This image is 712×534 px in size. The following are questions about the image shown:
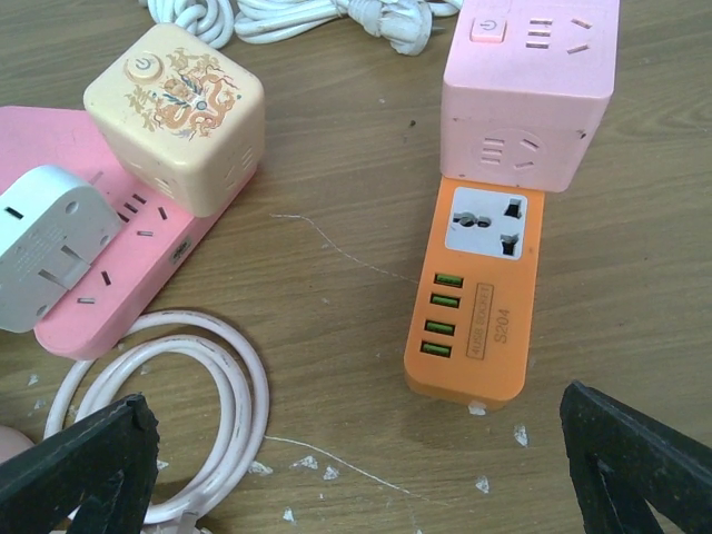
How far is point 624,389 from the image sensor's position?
0.630 feet

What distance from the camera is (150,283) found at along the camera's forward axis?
22.2 cm

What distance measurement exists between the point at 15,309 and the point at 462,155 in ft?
0.642

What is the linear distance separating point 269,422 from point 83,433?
0.468 ft

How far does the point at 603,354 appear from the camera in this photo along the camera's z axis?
0.199m

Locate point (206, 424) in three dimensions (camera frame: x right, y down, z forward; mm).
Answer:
(-74, 76, 213)

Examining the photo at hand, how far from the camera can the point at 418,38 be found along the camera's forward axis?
26.8cm

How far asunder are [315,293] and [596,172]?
0.166 m

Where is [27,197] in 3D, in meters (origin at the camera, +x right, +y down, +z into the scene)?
(-0.120, -0.026, 0.156)

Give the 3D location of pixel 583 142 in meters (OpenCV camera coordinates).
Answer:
(0.088, -0.049, 0.169)

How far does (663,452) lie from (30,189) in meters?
0.199

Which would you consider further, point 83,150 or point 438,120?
point 438,120

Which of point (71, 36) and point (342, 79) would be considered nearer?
point (342, 79)

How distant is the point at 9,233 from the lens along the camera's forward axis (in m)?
0.152

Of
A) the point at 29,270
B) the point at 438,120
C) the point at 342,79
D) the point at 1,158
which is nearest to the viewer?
the point at 29,270

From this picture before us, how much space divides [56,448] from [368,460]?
5.90 inches

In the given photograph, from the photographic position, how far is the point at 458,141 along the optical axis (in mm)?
185

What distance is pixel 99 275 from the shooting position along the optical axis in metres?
0.207

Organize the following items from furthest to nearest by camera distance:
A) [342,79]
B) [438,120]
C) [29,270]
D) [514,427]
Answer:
[342,79]
[438,120]
[514,427]
[29,270]

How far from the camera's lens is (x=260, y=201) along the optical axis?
0.260 metres

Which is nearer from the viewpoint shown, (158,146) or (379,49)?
(158,146)

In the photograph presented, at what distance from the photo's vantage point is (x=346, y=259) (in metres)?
0.237

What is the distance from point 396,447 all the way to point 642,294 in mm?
138
